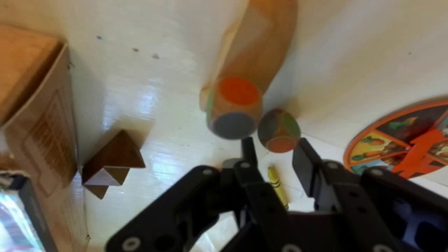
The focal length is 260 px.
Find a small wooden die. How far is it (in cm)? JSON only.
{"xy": [278, 131], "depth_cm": 13.8}
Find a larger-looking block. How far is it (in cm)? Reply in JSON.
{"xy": [235, 112], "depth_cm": 9.2}
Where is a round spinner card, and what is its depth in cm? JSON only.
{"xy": [402, 143], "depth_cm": 17.4}
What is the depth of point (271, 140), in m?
0.14
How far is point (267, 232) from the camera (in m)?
0.07
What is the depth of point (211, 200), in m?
0.12
